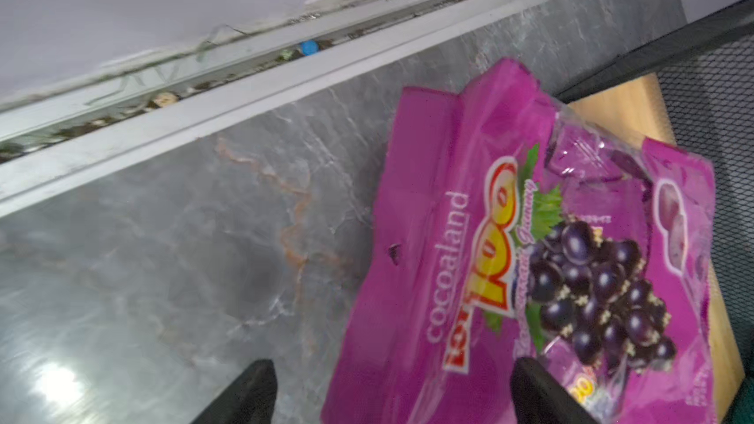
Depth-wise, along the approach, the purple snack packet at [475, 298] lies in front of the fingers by 14 millimeters.
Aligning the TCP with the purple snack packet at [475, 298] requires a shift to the right.
